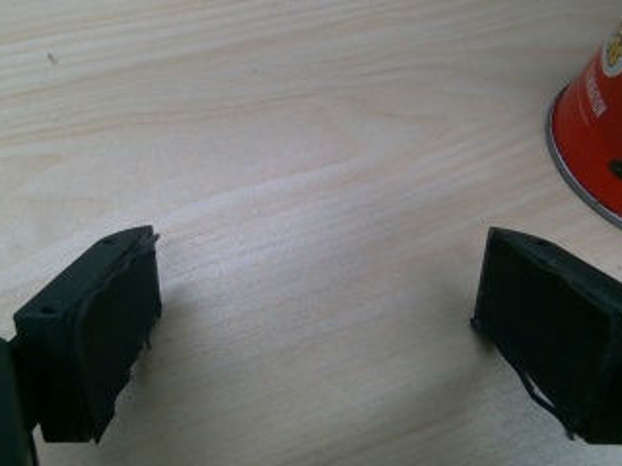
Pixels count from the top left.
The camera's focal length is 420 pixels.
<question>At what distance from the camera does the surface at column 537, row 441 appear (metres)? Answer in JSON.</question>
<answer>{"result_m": 0.094}</answer>
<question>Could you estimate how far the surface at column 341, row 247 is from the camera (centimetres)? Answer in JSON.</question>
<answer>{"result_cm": 11.3}</answer>
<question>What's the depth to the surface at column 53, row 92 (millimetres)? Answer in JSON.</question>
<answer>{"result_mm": 135}</answer>
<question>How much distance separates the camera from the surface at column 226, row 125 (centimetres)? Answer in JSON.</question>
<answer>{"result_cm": 13.2}</answer>
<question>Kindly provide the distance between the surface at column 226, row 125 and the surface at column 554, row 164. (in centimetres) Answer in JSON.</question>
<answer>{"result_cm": 10.1}</answer>
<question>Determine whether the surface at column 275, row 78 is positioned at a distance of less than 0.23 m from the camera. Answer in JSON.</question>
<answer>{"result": true}</answer>
